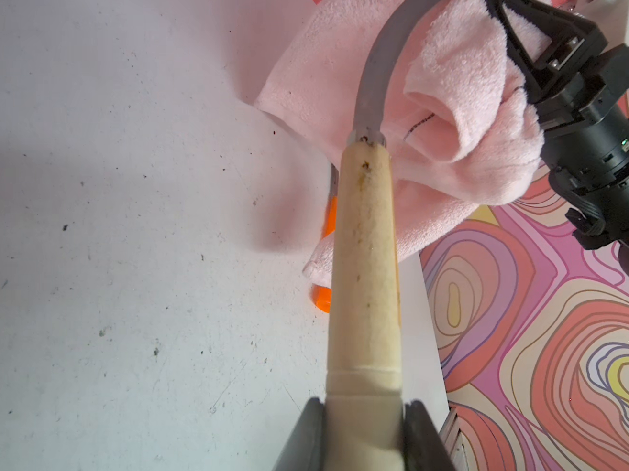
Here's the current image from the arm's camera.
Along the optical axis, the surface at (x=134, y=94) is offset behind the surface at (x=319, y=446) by 0.156 m.
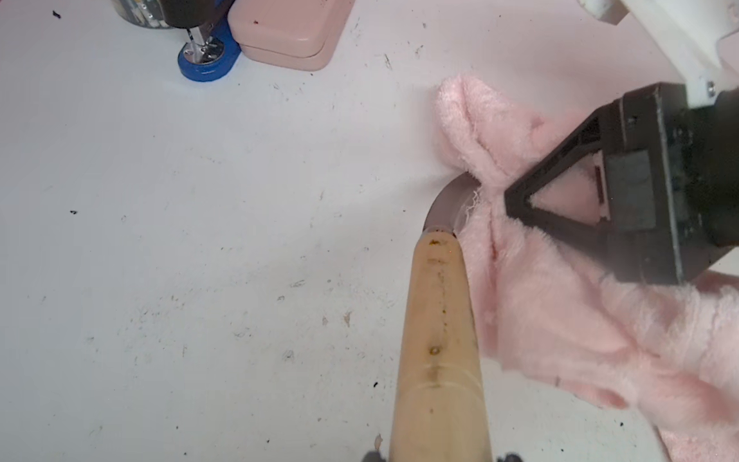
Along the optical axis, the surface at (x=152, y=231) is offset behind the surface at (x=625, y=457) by 0.078 m.
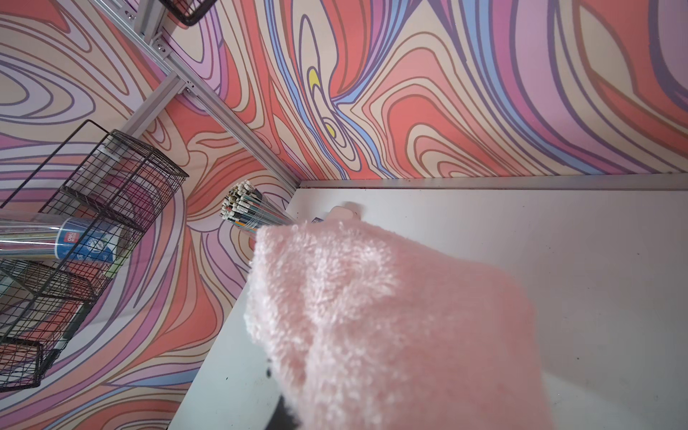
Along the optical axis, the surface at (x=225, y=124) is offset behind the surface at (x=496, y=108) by 0.313 m.
